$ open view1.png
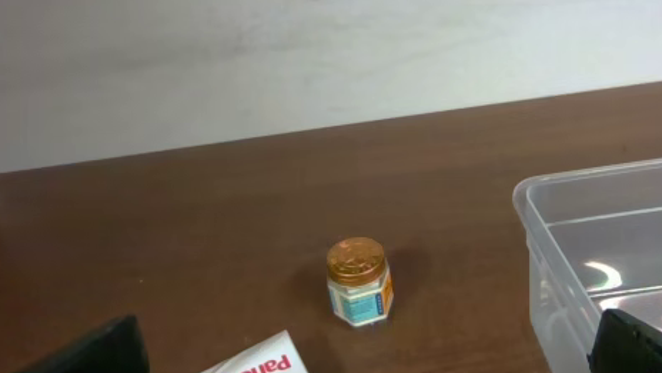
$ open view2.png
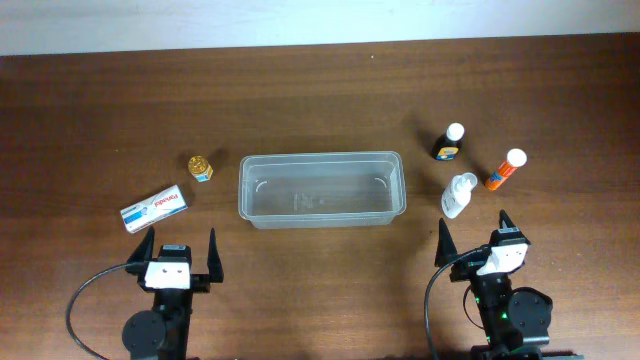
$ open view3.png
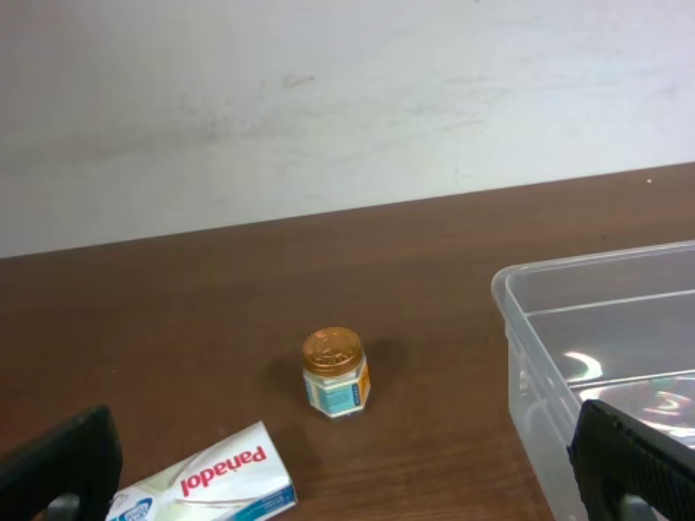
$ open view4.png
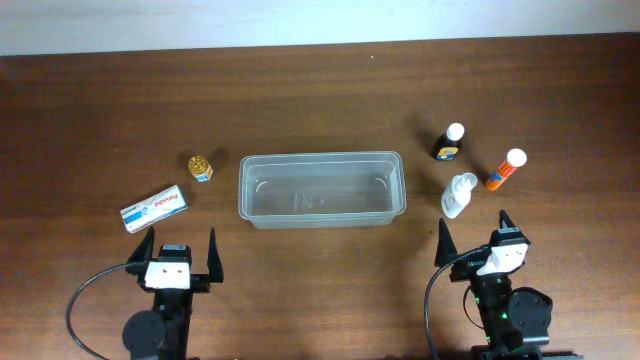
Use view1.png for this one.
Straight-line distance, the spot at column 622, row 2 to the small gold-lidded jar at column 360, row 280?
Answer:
20.3 inches.
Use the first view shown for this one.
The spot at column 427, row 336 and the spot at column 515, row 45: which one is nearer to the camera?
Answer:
The spot at column 427, row 336.
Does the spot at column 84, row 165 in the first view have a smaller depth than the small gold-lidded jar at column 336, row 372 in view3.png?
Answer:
No.
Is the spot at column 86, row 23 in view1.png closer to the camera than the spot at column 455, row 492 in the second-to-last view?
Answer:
No.
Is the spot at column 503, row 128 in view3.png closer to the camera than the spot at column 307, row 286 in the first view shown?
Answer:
No.
